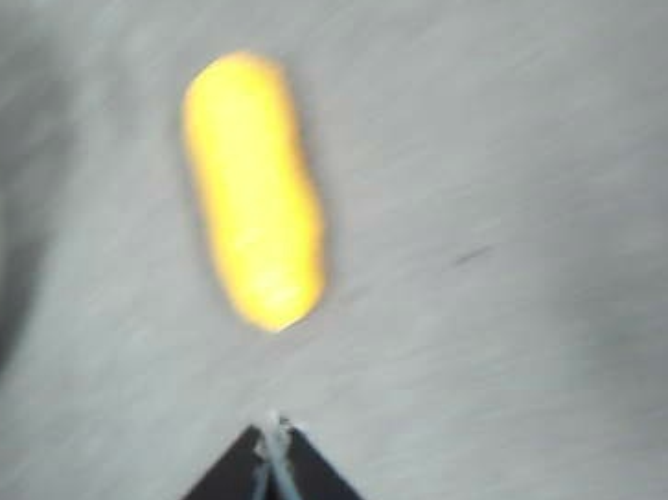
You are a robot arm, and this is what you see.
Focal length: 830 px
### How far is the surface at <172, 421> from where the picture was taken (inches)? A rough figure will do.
Maybe 14 in.

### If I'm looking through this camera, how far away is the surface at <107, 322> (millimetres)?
Its depth is about 386 mm.

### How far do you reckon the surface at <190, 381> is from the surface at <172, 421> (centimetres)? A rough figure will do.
Looks like 2 cm.

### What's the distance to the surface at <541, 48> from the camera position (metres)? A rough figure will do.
Estimated at 0.39 m.

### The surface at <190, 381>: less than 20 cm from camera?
No.

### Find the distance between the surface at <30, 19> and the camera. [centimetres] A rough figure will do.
It's about 48 cm away.

